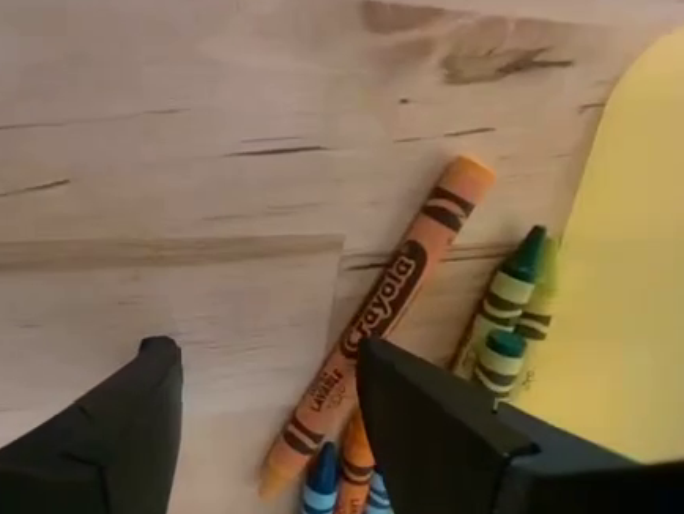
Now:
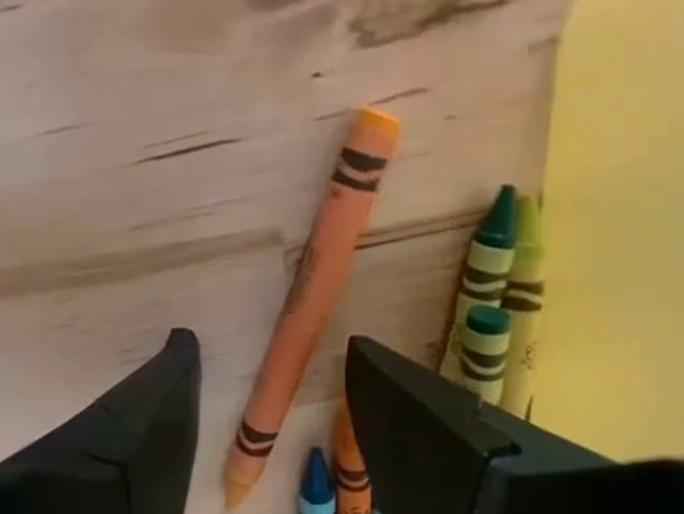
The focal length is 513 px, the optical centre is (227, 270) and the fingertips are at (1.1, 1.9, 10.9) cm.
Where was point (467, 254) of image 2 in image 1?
[490, 282]
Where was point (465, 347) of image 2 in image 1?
[481, 364]
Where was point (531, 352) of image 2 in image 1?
[532, 376]
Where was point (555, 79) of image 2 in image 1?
[594, 140]
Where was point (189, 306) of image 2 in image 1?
[249, 298]
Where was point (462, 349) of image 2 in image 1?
[476, 365]
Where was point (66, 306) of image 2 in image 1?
[133, 284]
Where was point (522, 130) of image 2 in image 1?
[559, 179]
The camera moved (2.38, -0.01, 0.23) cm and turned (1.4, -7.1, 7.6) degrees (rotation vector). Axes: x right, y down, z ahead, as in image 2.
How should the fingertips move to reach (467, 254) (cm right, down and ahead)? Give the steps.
Match in image 1: (490, 282)
Lens distortion: small
Without the rotation = (490, 282) rotated by (-1.4, 7.1, -7.6) degrees = (576, 254)
Shift in x = 576 - 467 = 109 px
Pixels from centre = 576 - 227 = 349 px
Depth = (focal length * move right - pixels from centre * move ahead) / shift = (513 * 2.38 - 349 * 0.23) / 109 = (1220.94 - 80.27) / 109 = 1140.67 / 109 = 10.5 cm
Right of the camera = (x - centre x) * depth / focal length = (467 - 227) * 10.5 / 513 = 4.9 cm
Down from the camera = (y - centre y) * depth / focal length = (254 - 270) * 10.5 / 513 = -0.3 cm
From the fingertips = (right, down, depth) - fingertips = (4.9, -0.3, 10.5) - (1.1, 1.9, 10.9) = (3.8, -2.2, -0.4) cm
Would the fingertips close on that exact spot? no
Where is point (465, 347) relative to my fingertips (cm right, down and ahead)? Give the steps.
Match in image 1: (481, 364)
Lens distortion: small
Without the rotation = (481, 364) rotated by (-1.4, 7.1, -7.6) degrees = (579, 343)
Shift in x = 579 - 465 = 114 px
Pixels from centre = 579 - 227 = 352 px
Depth = (focal length * move right - pixels from centre * move ahead) / shift = (513 * 2.38 - 352 * 0.23) / 114 = (1220.94 - 80.96) / 114 = 1139.98 / 114 = 10.0 cm
Right of the camera = (x - centre x) * depth / focal length = (465 - 227) * 10.0 / 513 = 4.6 cm
Down from the camera = (y - centre y) * depth / focal length = (347 - 270) * 10.0 / 513 = 1.5 cm
From the fingertips = (right, down, depth) - fingertips = (4.6, 1.5, 10.0) - (1.1, 1.9, 10.9) = (3.5, -0.4, -0.9) cm
Would the fingertips close on that exact spot? maybe
